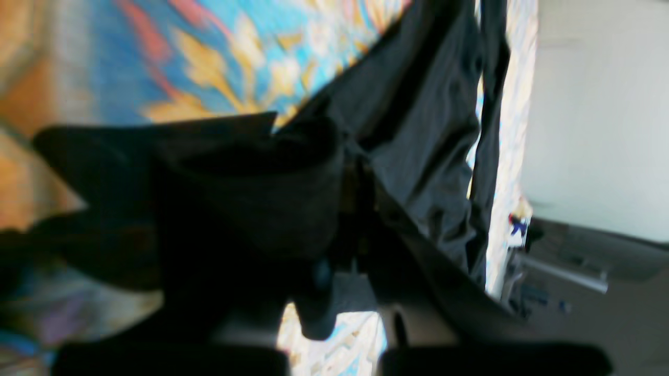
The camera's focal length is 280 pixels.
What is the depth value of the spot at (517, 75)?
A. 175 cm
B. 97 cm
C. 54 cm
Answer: C.
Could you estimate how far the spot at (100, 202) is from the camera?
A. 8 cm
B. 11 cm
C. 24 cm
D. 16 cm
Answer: A.
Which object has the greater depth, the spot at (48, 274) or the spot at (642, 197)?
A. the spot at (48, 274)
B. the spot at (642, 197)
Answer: B.
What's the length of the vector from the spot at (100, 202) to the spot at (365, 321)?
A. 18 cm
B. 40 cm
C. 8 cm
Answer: A.
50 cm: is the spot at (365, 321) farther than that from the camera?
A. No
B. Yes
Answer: A.
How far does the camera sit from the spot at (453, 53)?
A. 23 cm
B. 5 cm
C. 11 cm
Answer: A.
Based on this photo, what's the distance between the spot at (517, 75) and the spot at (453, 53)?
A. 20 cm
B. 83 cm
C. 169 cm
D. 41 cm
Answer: D.
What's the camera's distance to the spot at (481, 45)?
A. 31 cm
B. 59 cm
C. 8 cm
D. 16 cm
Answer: A.
